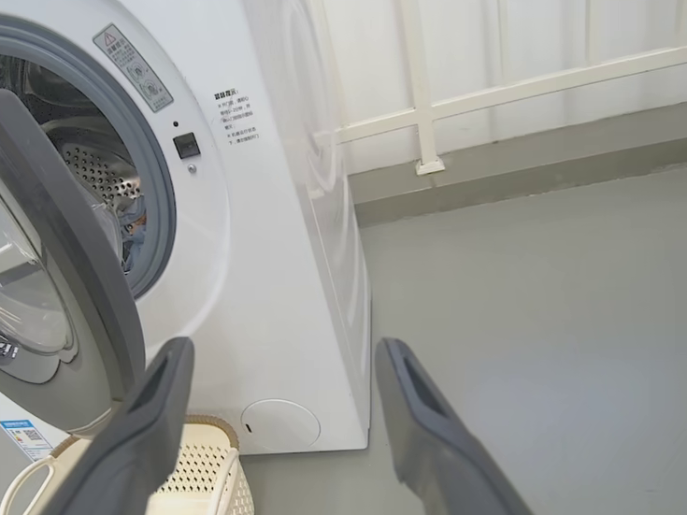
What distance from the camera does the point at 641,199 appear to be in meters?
1.072

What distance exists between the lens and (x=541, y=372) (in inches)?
27.00

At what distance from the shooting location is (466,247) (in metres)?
1.039

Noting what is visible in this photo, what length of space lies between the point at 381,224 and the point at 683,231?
590 mm

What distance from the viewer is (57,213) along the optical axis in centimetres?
24.2

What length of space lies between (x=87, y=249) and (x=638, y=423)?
2.055 ft

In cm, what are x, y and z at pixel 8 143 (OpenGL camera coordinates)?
(-18.2, 6.3, -22.6)

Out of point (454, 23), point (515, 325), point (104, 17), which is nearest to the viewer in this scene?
point (104, 17)

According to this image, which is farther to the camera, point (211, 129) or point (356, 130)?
point (356, 130)

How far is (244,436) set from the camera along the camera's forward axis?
1.971 feet

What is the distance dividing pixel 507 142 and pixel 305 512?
3.555 ft

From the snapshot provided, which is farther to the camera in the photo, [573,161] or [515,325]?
[573,161]

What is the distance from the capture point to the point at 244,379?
0.544 metres

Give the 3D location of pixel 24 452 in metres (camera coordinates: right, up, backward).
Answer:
(-0.522, -0.323, -0.668)

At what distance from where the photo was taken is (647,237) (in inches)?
36.82

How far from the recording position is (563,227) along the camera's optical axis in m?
1.037

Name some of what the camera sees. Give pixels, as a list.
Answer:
- drum [95,170]

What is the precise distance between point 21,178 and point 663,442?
0.671 meters
